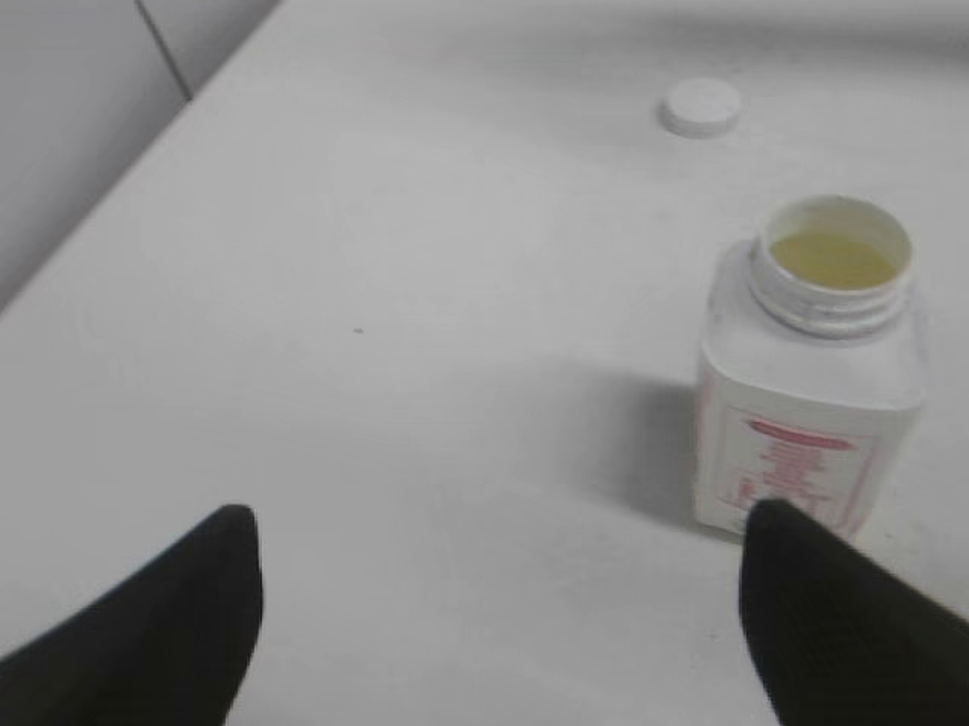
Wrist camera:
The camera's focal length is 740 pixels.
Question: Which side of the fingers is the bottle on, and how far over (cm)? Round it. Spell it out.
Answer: Eight centimetres right.

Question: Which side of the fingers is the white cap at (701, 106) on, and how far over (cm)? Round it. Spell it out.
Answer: Twelve centimetres right.

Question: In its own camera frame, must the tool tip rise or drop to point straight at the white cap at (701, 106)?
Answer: Up.

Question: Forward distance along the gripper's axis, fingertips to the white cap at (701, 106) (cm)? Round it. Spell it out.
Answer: Thirty-four centimetres.

